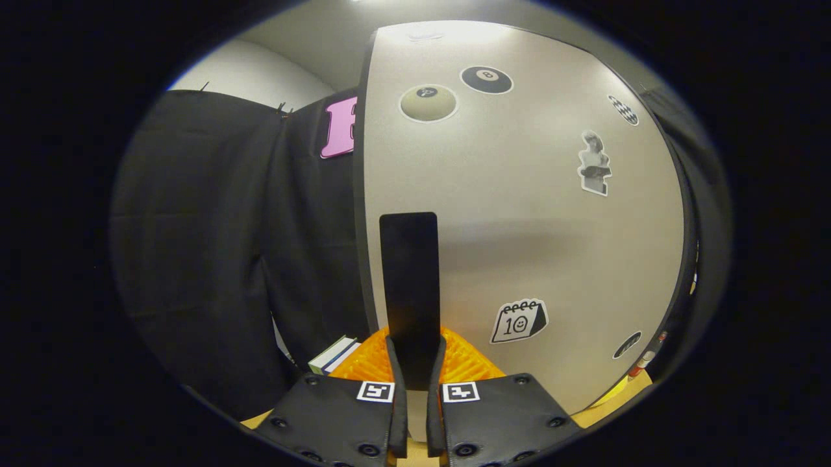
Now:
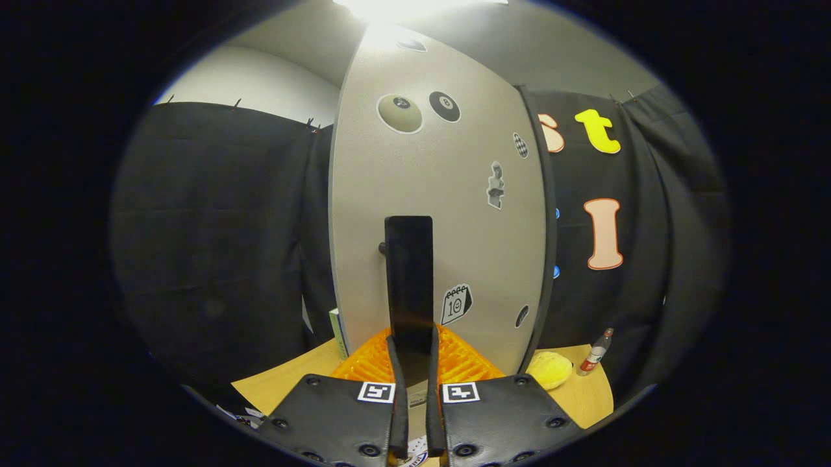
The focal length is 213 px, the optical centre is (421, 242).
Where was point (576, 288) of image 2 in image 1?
hidden
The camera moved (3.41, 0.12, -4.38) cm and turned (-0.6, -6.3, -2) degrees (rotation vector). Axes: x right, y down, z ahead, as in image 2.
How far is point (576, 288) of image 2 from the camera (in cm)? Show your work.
Same point in image 1: hidden, so can't triangulate
Depth by eye ≈ 61.8 cm
